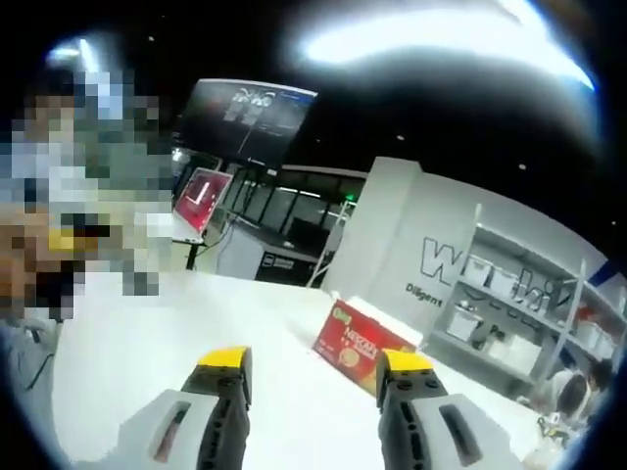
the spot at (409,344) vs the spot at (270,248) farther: spot at (270,248)
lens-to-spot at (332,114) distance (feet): 7.3
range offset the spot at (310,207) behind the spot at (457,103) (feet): 9.9
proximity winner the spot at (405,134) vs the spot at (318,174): spot at (405,134)
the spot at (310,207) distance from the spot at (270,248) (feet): 6.8
